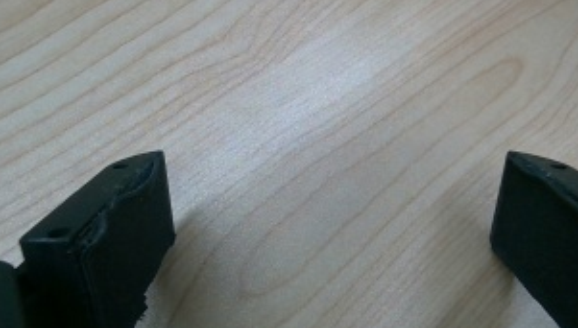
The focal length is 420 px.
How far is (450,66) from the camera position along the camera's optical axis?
12.7cm

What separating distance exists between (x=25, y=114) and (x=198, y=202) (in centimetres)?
5.9

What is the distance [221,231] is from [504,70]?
0.096 meters

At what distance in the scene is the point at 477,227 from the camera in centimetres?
10.3

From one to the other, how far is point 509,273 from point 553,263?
0.085 ft

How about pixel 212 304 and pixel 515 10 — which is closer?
pixel 212 304

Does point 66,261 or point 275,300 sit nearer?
point 66,261

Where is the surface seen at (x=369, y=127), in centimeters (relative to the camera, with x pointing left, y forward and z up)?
(-2.3, 11.7, 1.0)

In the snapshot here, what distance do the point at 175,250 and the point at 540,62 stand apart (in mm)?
120

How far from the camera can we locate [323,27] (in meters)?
0.135

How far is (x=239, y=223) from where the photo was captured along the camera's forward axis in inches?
4.16

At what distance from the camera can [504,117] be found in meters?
0.118

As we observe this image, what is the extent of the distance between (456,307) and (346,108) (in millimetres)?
60

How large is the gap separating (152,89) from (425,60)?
0.082 meters

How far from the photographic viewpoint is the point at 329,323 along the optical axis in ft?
0.307

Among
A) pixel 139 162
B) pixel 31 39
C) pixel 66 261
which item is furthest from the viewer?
pixel 31 39

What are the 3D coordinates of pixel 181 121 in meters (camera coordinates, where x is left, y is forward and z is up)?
(0.030, 0.120, 0.012)

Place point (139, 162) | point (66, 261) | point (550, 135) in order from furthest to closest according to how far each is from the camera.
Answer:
point (550, 135) > point (139, 162) > point (66, 261)

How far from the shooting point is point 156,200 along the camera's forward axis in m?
0.087

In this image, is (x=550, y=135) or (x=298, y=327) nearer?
(x=298, y=327)

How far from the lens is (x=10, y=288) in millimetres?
59

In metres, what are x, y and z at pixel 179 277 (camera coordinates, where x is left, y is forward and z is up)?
(0.026, 0.100, -0.027)

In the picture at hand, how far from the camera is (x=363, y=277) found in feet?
0.323
